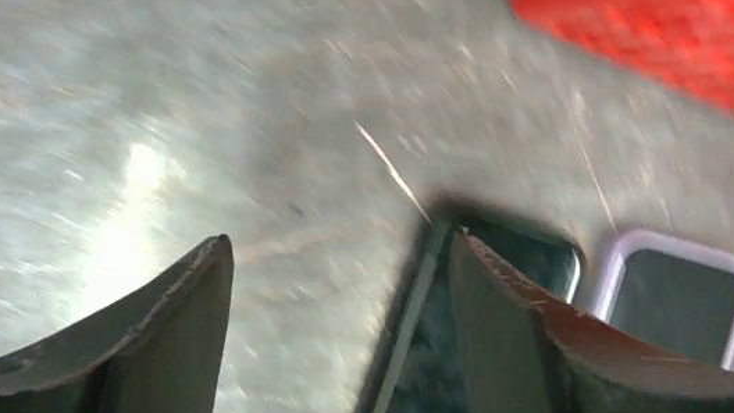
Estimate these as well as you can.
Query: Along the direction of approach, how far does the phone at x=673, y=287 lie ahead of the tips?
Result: 56 millimeters
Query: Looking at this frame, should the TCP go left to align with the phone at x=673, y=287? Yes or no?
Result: no
